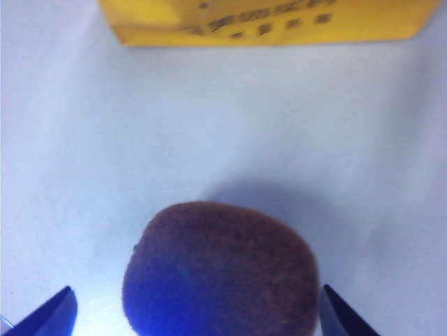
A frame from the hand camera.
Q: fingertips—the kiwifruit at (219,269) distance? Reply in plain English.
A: 0.9 cm away.
